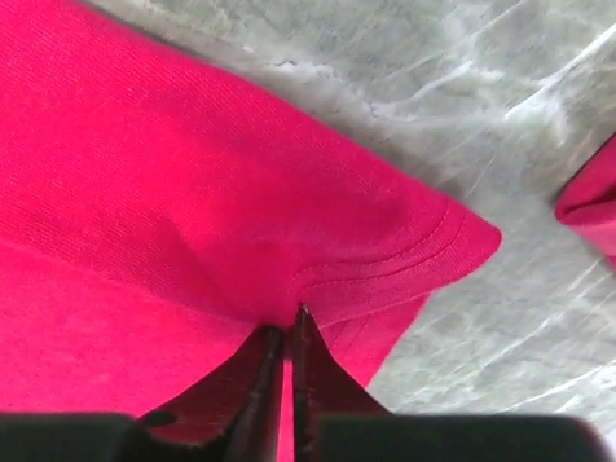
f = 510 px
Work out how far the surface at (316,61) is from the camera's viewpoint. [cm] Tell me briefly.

The surface at (316,61) sits 10.5 centimetres from the camera.

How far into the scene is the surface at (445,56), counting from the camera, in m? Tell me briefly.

The surface at (445,56) lies at roughly 0.113 metres from the camera.

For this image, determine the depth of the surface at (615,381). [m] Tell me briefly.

Seen from the camera, the surface at (615,381) lies at a depth of 0.257 metres.

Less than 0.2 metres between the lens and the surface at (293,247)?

Yes

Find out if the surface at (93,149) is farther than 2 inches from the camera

Yes

